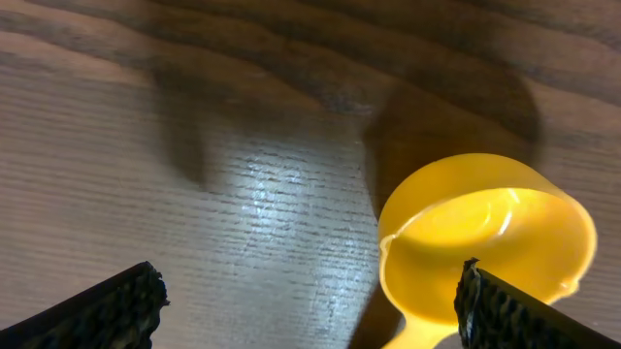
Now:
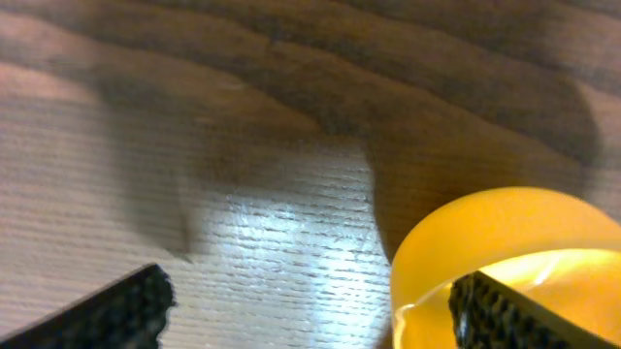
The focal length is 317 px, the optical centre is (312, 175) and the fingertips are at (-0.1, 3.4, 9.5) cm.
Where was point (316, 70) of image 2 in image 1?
[322, 63]
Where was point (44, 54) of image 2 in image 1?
[114, 48]
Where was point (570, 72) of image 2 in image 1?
[515, 67]
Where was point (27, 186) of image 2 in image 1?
[87, 153]
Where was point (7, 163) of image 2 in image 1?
[73, 134]
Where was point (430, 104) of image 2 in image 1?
[409, 91]
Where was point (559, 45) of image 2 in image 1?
[505, 47]
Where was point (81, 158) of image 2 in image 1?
[134, 131]
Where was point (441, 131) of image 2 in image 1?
[418, 112]
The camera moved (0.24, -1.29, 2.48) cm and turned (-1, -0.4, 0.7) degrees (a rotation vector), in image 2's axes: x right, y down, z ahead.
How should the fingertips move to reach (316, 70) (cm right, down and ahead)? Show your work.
Match in image 1: (322, 63)
Lens distortion: small
Without the rotation = (322, 63) rotated by (1, 0.4, -0.7) degrees = (323, 57)
Shift in y = 57 - 70 = -13 px
Pixels from centre = 57 - 175 = -118 px
Depth = (focal length * move down - pixels from centre * move ahead) / shift = (317 * (-1.29) - (-118) * 2.48) / (-13) = (-408.93 - (-292.64)) / (-13) = -116.29 / (-13) = 8.9 cm
Right of the camera = (x - centre x) * depth / focal length = (316 - 312) * 8.9 / 317 = 0.1 cm
Down from the camera = (y - centre y) * depth / focal length = (70 - 175) * 8.9 / 317 = -2.9 cm
Offset = (right, down, depth) - fingertips = (0.1, -2.9, 8.9) - (-0.1, 3.4, 9.5) = (0.2, -6.3, -0.6) cm
Would closing now pinch that exact spot? no
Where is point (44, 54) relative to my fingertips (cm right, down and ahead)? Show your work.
Match in image 1: (114, 48)
Lens distortion: small
Without the rotation = (114, 48) rotated by (1, 0.4, -0.7) degrees = (114, 45)
Shift in x = 114 - 44 = 70 px
Pixels from centre = 114 - 312 = -198 px
Depth = (focal length * move right - pixels from centre * move ahead) / shift = (317 * 0.24 - (-198) * 2.48) / 70 = (76.08 - (-491.04)) / 70 = 567.12 / 70 = 8.1 cm
Right of the camera: about -7.0 cm
Down from the camera: about -3.1 cm
Offset = (right, down, depth) - fingertips = (-7.0, -3.1, 8.1) - (-0.1, 3.4, 9.5) = (-6.9, -6.5, -1.4) cm
Would closing now pinch that exact spot? no
